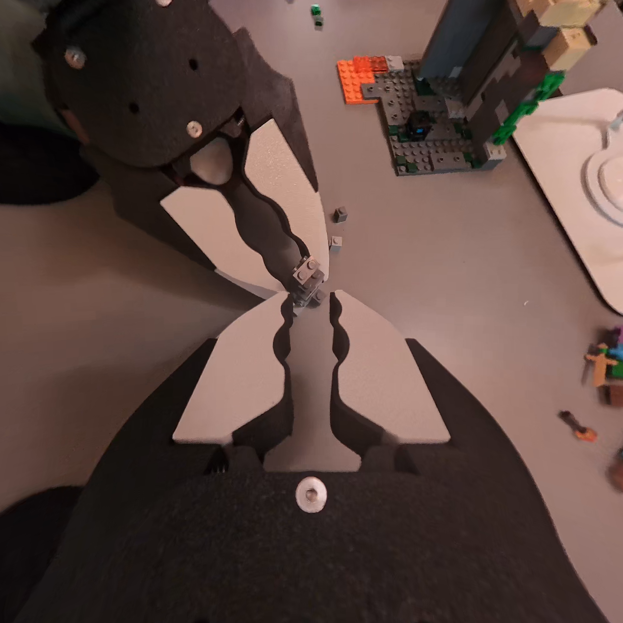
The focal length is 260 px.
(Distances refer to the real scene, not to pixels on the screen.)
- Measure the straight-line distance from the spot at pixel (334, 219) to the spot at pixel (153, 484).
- Around 205 millimeters, point to point.
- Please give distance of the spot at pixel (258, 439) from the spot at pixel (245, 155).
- It comes to 127 millimeters.
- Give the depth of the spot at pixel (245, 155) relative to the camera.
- 128 millimeters from the camera.
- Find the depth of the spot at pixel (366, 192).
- Somewhere near 227 millimeters.
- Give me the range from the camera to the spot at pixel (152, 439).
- The depth is 63 millimeters.
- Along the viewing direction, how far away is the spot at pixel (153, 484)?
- Close to 54 millimeters.
